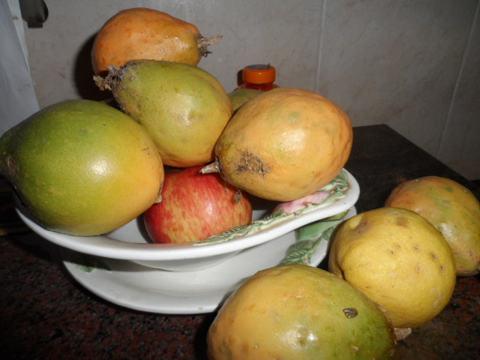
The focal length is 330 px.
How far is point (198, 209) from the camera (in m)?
0.20
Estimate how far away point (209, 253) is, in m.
0.27
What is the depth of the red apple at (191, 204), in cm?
23.6
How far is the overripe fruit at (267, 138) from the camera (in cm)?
26.4
